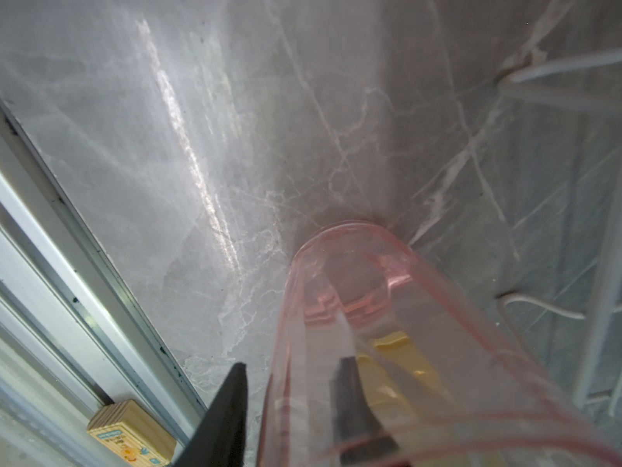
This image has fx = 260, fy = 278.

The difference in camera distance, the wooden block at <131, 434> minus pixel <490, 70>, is 3 inches.
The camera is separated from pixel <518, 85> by 4 inches.
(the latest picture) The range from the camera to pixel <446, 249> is 5 inches.
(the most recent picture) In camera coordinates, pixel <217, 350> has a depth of 6 inches.
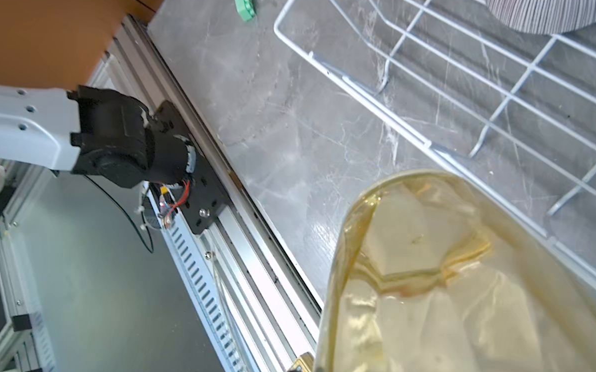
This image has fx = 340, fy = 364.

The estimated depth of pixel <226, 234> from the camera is 17 inches.
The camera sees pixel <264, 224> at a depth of 16 inches.
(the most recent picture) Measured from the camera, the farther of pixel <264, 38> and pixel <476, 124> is pixel <264, 38>.
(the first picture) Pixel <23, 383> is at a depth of 6 inches.
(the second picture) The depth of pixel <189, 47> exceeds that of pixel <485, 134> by 10 inches.
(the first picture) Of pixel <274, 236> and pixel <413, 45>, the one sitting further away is pixel <274, 236>.
